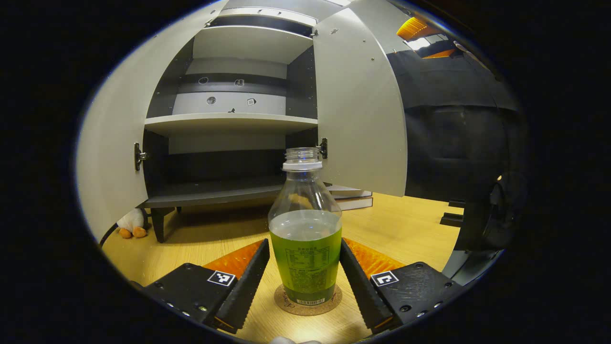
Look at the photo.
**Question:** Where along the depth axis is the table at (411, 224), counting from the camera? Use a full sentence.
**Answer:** The picture puts the table at (411, 224) at a depth of 34.6 cm.

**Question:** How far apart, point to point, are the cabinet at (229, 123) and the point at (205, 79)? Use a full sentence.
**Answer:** Measured point to point, the cabinet at (229, 123) and the point at (205, 79) are 37.9 cm apart.

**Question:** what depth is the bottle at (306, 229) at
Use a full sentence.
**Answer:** The picture puts the bottle at (306, 229) at a depth of 9.9 cm.

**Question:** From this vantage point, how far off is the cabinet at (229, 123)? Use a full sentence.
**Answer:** Looking through the camera, the cabinet at (229, 123) is about 31.9 cm away.

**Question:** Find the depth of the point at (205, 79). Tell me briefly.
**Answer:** The point at (205, 79) is at a depth of 39.7 cm.

